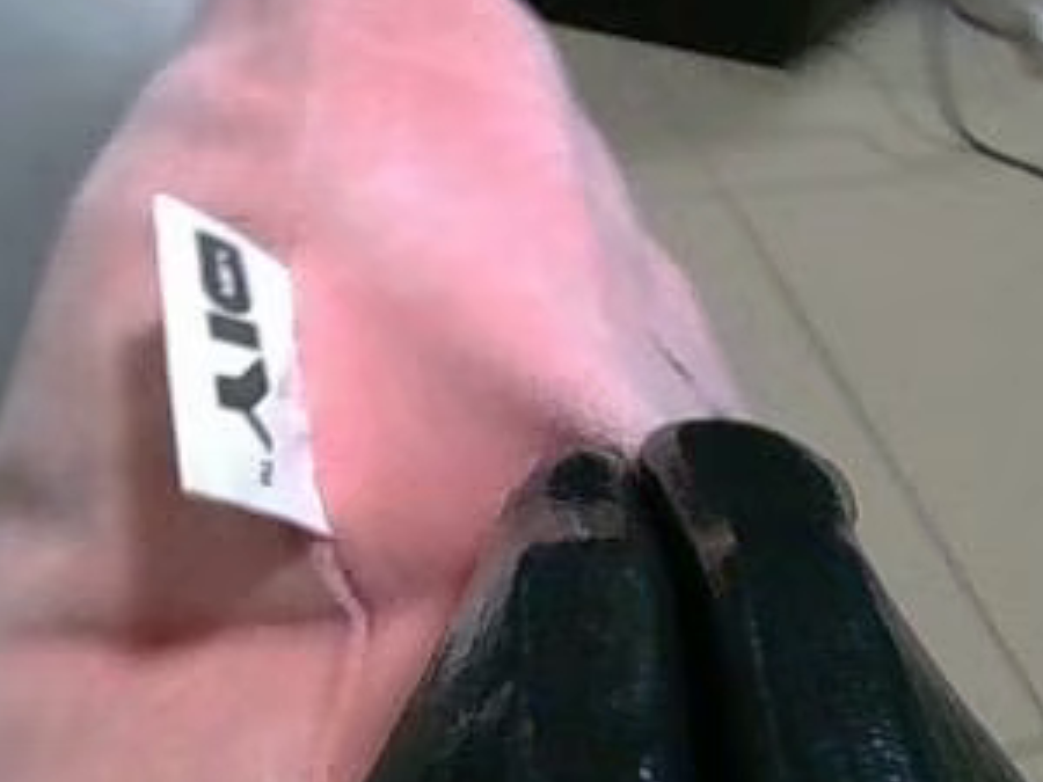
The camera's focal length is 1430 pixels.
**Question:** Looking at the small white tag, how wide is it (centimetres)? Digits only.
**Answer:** 1.2

